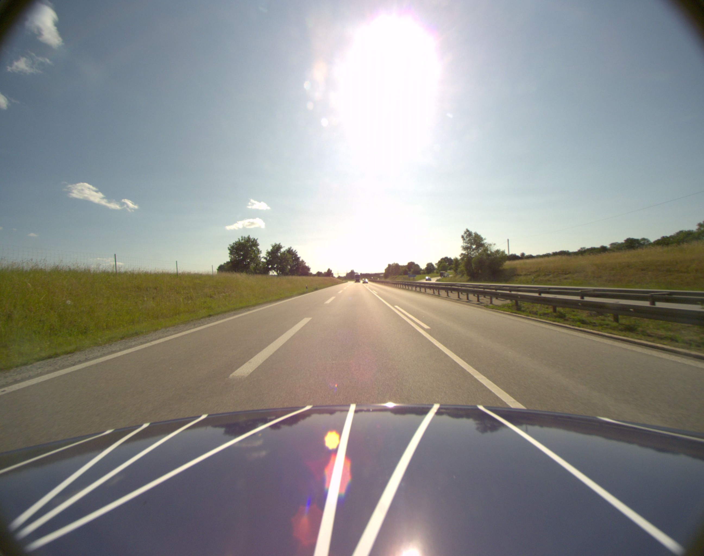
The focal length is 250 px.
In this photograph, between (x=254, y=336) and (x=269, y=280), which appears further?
(x=269, y=280)

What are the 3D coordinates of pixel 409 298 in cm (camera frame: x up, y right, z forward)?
(-137, 433, 1922)

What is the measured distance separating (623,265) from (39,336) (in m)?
42.0

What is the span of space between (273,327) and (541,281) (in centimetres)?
3704

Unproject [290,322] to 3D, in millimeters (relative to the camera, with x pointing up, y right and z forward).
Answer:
(-1637, -2488, 9714)

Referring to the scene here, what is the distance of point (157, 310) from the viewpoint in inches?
503

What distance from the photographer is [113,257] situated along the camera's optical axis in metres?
14.7

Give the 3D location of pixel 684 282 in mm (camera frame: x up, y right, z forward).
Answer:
(-132, 25585, 19104)

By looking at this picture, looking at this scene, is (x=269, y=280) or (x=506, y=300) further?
(x=269, y=280)

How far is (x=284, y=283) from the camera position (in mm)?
39600

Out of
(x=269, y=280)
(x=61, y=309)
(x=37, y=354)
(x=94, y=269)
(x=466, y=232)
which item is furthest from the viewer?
(x=466, y=232)

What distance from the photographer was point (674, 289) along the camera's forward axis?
657 inches

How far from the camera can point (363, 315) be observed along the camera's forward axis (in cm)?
1100

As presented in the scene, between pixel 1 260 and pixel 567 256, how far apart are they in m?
58.6

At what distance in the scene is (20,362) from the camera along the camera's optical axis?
650 centimetres

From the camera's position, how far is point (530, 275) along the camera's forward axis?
3740 centimetres

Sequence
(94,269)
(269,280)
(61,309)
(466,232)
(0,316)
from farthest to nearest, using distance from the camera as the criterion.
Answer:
1. (466,232)
2. (269,280)
3. (94,269)
4. (61,309)
5. (0,316)

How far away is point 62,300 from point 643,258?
143ft

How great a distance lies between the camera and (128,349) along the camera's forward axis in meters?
6.55

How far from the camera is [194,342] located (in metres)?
7.07

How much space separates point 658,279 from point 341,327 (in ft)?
95.2

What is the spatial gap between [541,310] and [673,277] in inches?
852

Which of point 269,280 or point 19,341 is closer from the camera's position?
point 19,341
